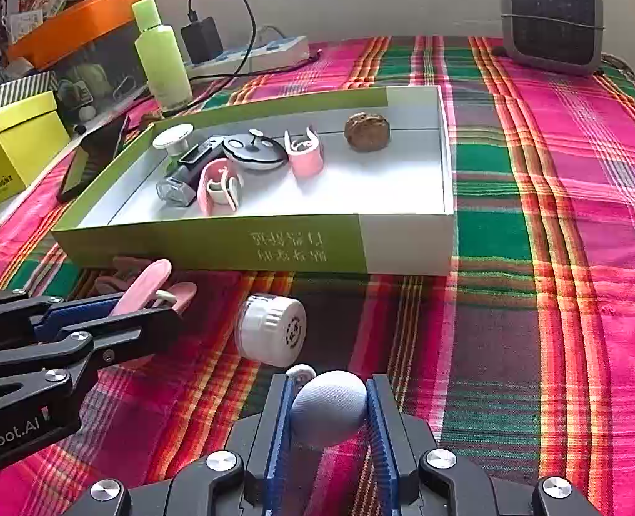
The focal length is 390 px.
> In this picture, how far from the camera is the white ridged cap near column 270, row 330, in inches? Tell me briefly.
About 5.4 inches.
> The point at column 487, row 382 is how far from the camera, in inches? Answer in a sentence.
I'd say 5.0 inches.
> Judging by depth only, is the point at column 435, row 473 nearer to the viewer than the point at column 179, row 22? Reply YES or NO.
YES
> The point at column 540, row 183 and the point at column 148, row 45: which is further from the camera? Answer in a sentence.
I think the point at column 148, row 45.
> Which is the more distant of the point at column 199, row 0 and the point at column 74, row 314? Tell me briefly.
The point at column 199, row 0, I'd say.
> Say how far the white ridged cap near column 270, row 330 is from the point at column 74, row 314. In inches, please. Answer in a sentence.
It's about 3.4 inches.
